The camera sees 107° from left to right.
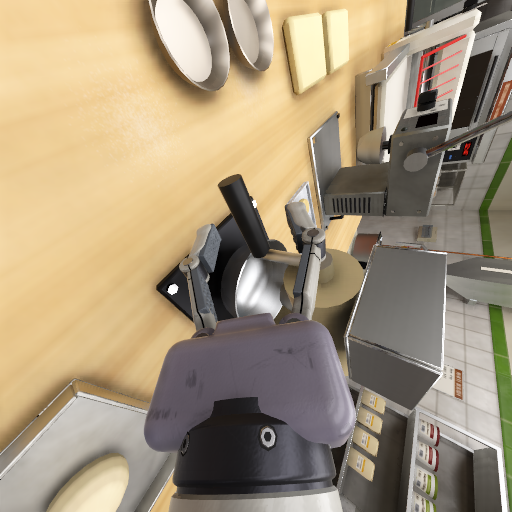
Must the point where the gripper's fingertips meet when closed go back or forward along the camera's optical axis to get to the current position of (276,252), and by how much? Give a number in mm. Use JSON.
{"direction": "forward", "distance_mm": 85}

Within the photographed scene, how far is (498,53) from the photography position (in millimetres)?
1723

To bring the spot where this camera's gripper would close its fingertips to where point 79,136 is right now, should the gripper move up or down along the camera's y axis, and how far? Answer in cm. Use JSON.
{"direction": "up", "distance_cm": 8.2}

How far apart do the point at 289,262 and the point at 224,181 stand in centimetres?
10.4

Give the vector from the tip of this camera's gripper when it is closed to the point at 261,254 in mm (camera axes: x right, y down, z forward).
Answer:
(10, 14, 89)

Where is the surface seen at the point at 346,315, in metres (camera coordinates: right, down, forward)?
(0.087, 0.057, 0.183)

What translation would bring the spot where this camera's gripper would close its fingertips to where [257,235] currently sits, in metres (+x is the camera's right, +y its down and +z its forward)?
(0.005, -0.006, 0.073)

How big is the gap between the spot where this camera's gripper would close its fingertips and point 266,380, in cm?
9.4

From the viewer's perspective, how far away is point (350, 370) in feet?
0.644

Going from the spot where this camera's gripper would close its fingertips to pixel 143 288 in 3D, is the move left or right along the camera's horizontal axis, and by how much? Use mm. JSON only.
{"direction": "left", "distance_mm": 122}

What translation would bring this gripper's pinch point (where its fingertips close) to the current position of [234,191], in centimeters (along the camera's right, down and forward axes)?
(-1.6, -4.2, 4.0)

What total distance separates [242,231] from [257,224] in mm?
17

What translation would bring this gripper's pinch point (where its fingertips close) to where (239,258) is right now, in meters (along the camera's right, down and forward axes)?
(-0.019, 0.019, 0.123)

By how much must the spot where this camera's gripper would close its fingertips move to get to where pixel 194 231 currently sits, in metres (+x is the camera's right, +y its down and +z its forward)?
(-0.078, -0.017, 0.122)

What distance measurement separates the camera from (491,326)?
211.5cm

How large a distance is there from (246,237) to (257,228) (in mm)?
16

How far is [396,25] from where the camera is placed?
1003mm

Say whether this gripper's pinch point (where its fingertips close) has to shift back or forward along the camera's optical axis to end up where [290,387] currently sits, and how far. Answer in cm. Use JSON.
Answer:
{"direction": "back", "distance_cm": 8.3}

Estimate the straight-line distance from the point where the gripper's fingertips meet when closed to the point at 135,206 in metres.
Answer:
0.140

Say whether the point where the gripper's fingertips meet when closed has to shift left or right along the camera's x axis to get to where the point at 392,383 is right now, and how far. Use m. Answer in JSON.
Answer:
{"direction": "right", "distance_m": 0.119}
